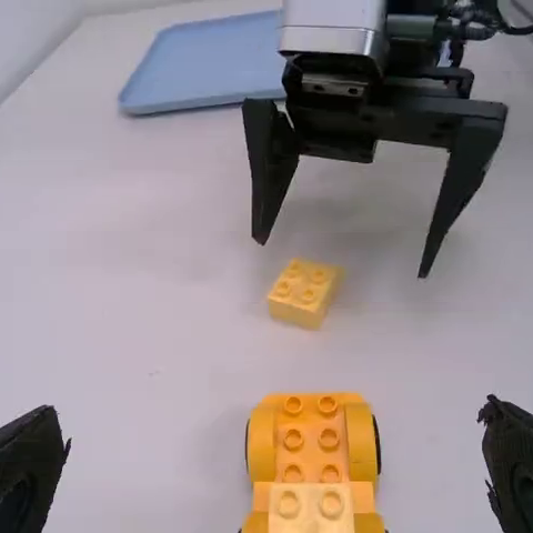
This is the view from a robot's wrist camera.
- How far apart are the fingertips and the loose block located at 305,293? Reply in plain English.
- 0.165 meters, roughly.
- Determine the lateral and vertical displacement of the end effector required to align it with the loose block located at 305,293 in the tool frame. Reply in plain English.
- The gripper should go 0.020 meters right and 0.053 meters down.
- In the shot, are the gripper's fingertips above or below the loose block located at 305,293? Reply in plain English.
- The gripper's fingertips appear below the loose block located at 305,293 in the shot.
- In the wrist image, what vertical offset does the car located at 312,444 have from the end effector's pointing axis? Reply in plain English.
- Roughly 0.081 meters down.
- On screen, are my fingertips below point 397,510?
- No.
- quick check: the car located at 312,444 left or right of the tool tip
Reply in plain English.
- Hmm, right.
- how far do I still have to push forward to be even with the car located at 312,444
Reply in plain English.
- About 0.069 meters along the axis.
